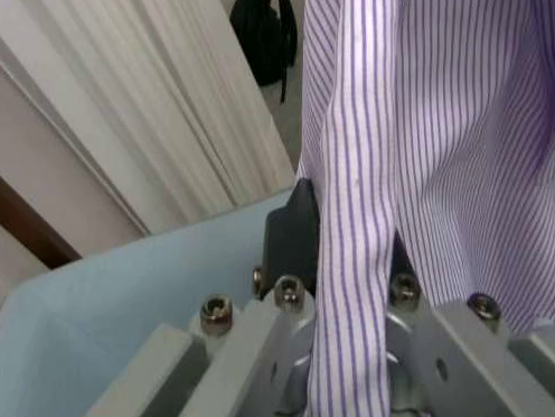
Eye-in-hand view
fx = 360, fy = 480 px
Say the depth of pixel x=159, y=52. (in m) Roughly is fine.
Around 1.00 m
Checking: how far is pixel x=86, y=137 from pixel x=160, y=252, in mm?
Around 510 mm
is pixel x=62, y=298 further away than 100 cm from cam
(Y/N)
N
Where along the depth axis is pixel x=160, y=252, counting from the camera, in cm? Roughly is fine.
Around 63 cm
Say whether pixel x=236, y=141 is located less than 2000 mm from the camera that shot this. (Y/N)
Y
